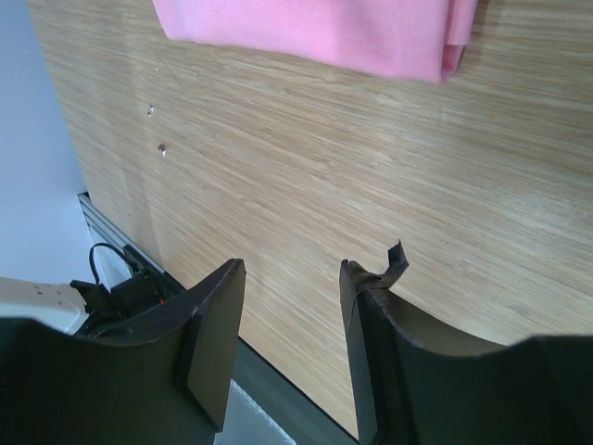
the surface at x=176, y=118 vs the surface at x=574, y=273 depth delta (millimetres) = 192
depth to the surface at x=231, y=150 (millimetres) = 317
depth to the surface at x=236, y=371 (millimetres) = 516
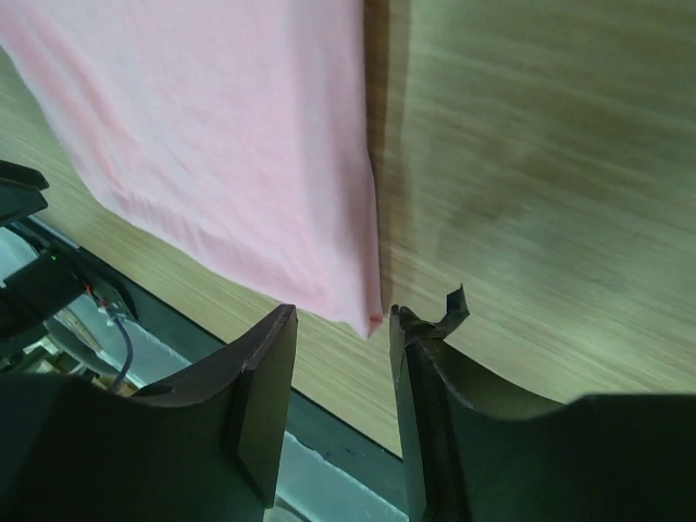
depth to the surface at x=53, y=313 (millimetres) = 472
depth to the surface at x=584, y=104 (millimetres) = 102
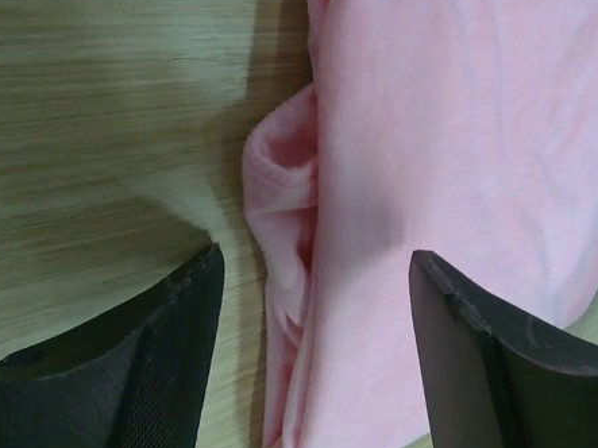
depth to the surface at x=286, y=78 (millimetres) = 137
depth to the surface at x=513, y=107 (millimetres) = 171
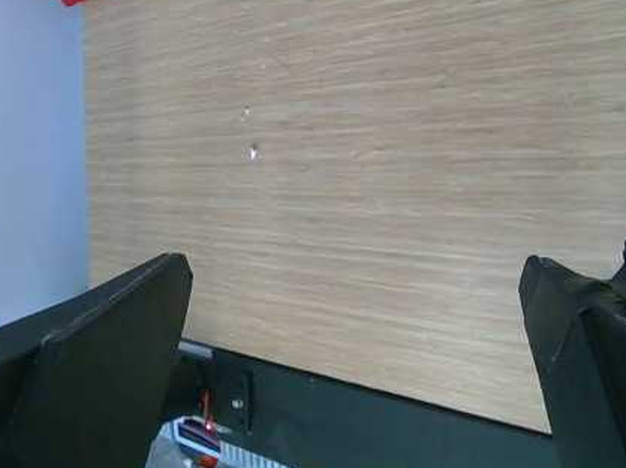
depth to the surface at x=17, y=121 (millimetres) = 831
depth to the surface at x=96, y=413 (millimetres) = 105
